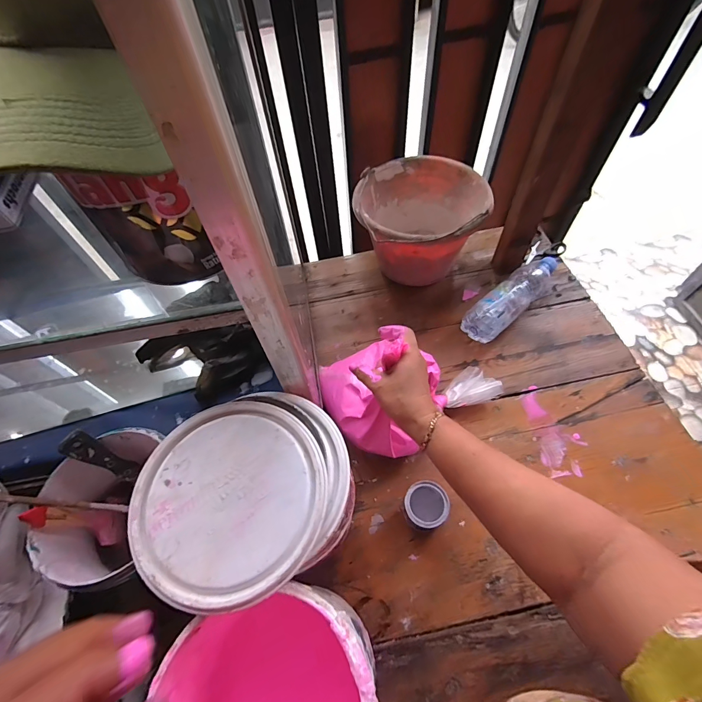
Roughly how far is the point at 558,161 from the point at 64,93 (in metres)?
0.69

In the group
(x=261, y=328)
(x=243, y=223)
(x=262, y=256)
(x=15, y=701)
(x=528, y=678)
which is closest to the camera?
(x=15, y=701)

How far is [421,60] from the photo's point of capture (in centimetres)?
66.8

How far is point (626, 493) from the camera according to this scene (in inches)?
20.41

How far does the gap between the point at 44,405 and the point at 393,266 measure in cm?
113.1

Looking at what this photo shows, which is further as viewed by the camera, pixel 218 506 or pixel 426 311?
pixel 426 311

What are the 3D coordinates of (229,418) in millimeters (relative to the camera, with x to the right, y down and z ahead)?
(-125, 69, 372)

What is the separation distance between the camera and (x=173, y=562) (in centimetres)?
31.0

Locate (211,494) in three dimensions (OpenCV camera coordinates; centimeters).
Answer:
(-13.0, 13.3, 33.6)

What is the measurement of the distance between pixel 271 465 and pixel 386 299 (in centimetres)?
45.0

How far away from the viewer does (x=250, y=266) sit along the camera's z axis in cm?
25.8

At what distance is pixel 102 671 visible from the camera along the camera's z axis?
0.428 feet

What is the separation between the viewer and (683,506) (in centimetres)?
49.7

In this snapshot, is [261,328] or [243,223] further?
[261,328]

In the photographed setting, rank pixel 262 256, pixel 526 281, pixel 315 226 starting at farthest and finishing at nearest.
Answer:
1. pixel 315 226
2. pixel 526 281
3. pixel 262 256

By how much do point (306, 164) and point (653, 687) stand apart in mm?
821

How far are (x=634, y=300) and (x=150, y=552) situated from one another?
72.10 inches

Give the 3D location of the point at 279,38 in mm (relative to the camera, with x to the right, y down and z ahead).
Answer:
(-111, -489, 566)

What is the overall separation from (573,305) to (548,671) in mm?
566

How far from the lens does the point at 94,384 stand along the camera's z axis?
1.16m

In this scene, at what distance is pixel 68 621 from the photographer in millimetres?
420

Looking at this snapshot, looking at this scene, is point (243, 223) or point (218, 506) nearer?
point (243, 223)

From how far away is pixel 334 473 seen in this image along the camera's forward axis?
36.2 centimetres
